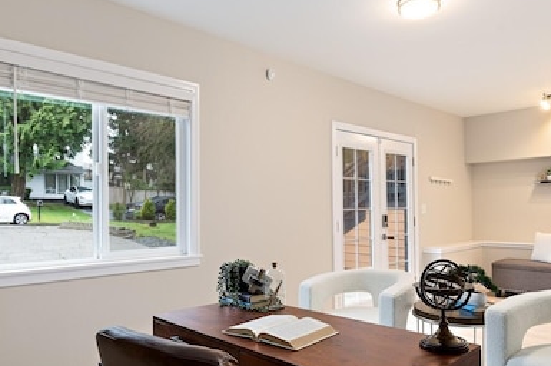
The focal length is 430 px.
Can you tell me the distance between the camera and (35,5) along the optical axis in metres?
2.59

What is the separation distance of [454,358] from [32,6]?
2750mm

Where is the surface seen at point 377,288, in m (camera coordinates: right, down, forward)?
(0.73, 0.75, 3.02)

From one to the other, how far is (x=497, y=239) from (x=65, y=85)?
19.3ft

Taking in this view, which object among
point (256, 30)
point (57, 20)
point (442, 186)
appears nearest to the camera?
point (57, 20)

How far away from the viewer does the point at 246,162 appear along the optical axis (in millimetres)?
3523

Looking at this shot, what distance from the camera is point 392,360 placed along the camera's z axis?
1262 mm

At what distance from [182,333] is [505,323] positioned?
153 centimetres

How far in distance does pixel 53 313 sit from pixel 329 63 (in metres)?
2.91

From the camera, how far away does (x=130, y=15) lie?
297 centimetres

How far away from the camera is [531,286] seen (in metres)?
5.18

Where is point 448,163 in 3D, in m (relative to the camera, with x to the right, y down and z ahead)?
(2.45, -0.27, 5.98)

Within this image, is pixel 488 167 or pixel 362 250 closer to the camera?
pixel 362 250

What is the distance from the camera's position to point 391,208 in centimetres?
498

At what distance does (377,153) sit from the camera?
480cm

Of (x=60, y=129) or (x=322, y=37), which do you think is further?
(x=322, y=37)

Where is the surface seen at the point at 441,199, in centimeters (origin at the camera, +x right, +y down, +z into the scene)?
(228, 23, 577)

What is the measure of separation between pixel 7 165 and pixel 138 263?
92 centimetres

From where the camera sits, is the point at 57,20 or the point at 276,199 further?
the point at 276,199

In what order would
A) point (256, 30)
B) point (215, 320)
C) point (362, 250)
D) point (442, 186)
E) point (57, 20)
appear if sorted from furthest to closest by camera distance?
1. point (442, 186)
2. point (362, 250)
3. point (256, 30)
4. point (57, 20)
5. point (215, 320)

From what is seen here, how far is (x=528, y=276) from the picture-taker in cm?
522

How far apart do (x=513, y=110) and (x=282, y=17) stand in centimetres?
420

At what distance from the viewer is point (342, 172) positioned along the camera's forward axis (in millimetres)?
4368
